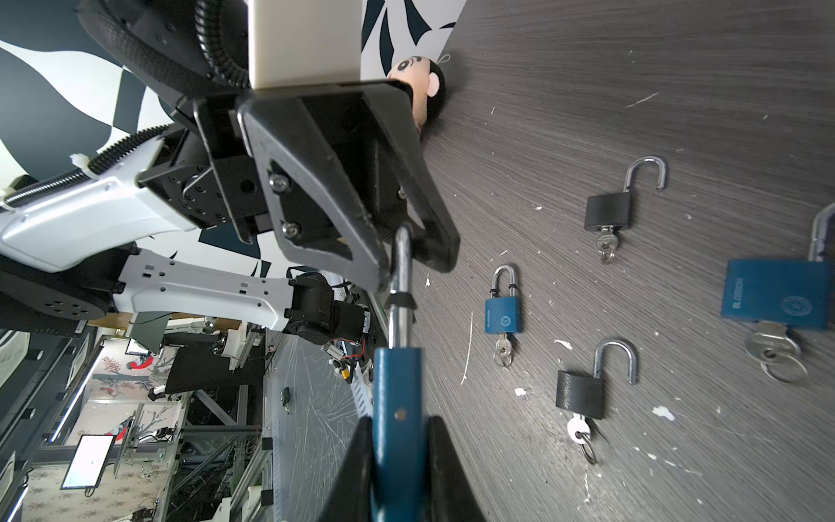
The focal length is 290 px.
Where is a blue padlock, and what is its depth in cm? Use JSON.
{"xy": [500, 307], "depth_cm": 30.6}
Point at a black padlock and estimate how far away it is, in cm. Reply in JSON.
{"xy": [578, 388], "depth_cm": 23.0}
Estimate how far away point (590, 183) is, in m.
0.278
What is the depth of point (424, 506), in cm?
6.4
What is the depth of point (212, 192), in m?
0.216
